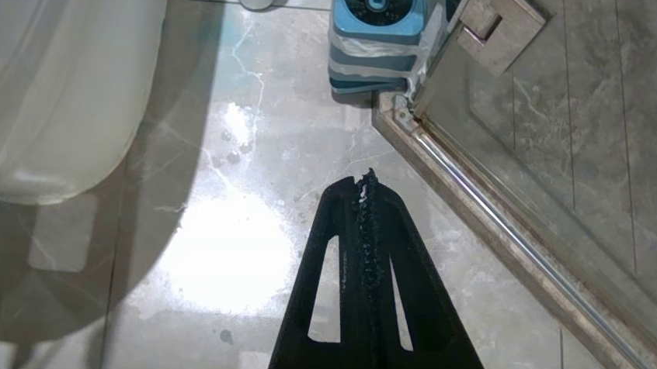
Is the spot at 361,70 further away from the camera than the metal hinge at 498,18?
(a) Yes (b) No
a
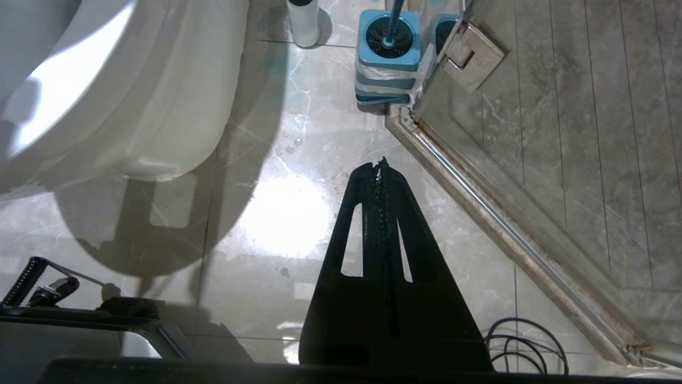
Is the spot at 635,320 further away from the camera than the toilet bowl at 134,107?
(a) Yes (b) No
a
